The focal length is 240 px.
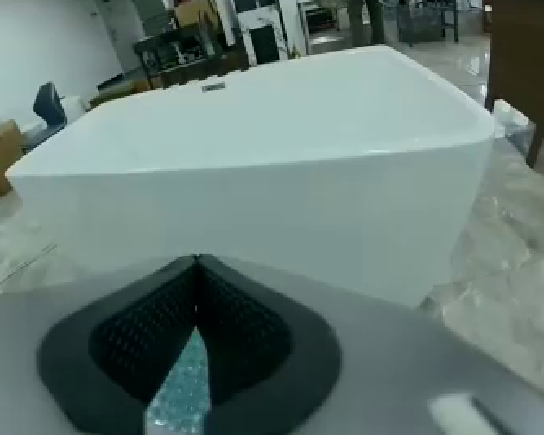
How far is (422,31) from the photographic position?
2.382 metres

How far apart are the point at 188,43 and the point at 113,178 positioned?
3218 mm

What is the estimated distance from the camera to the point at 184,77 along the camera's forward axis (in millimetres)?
2852

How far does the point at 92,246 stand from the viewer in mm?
768

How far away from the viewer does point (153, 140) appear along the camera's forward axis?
1.049m

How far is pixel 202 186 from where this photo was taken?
468mm

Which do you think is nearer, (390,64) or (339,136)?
(390,64)

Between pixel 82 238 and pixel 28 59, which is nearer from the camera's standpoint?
pixel 82 238

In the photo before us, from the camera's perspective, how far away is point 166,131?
1009 millimetres

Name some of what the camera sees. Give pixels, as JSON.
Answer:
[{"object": "mat", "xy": [176, 385]}]

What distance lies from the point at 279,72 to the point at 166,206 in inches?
27.50

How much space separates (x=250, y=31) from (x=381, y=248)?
2.590 meters

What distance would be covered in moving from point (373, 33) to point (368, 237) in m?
2.495

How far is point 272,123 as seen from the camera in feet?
3.088

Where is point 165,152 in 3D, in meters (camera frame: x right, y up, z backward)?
(-0.506, 0.297, -1.076)

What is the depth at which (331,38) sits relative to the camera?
2.484m

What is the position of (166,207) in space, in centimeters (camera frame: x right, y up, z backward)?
(-23.4, 1.4, -53.2)
